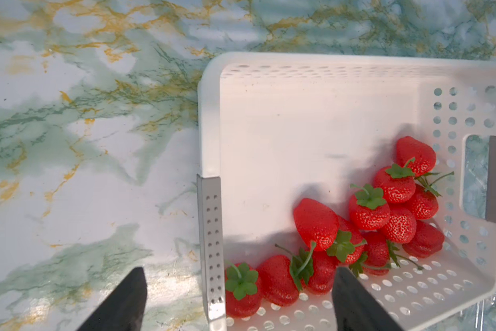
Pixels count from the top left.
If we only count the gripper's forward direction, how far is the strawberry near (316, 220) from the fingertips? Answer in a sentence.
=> Moving straight along its axis, the tool tip reaches the level of the strawberry near (316, 220) after 12.8 cm.
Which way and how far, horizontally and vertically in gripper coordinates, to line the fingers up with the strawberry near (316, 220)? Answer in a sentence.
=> To center the strawberry near (316, 220) on the tool axis, the gripper moves 7.8 cm right and 9.6 cm down.
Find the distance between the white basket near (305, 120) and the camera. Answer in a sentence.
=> The distance between the camera and the white basket near (305, 120) comes out to 26.8 cm.
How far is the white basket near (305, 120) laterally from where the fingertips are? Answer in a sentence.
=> To line the gripper up with the white basket near (305, 120), it needs to move 7.2 cm right.
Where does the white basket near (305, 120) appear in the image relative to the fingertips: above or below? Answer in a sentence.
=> In the image, the white basket near (305, 120) is above the fingertips.
